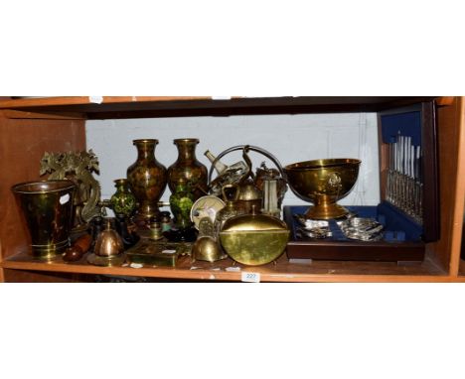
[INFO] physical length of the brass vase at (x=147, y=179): 0.27 metres
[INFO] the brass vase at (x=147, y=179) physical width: 0.13 metres
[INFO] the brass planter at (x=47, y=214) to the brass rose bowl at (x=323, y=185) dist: 0.79 metres
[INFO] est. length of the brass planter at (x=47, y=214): 0.22 metres
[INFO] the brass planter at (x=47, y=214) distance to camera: 1.63 metres
